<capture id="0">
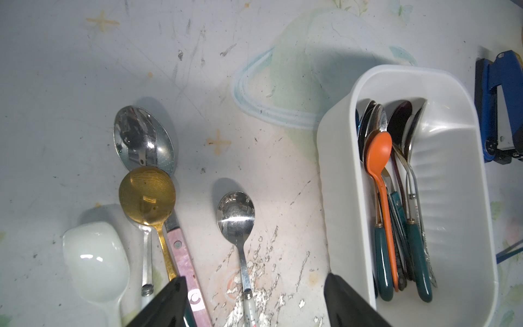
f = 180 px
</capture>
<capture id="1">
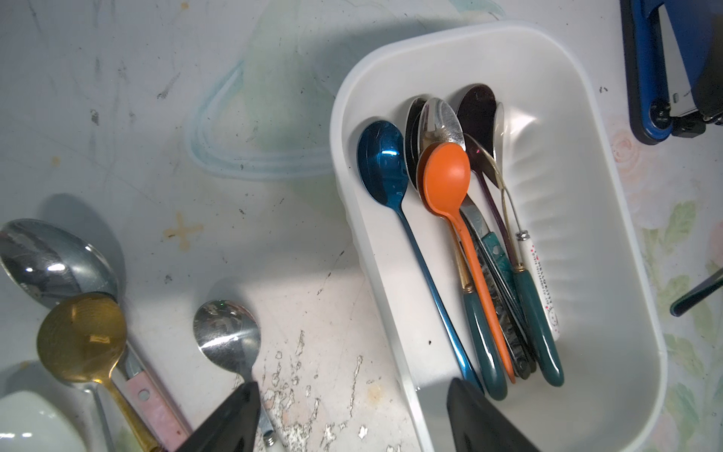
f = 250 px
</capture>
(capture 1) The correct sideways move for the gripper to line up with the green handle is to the right.
